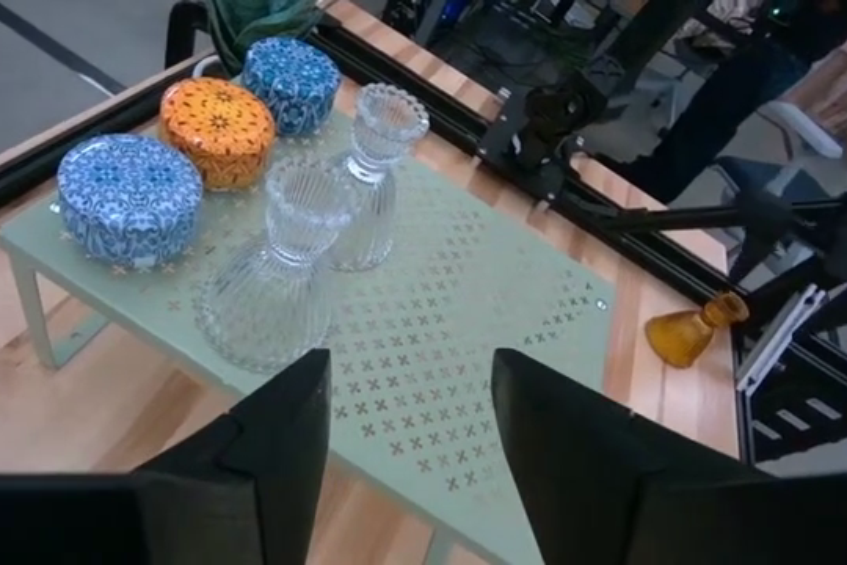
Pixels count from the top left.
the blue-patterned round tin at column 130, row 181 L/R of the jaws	left
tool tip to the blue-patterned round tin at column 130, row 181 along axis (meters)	0.138
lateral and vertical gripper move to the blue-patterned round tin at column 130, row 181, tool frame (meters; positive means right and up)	-0.120, 0.022
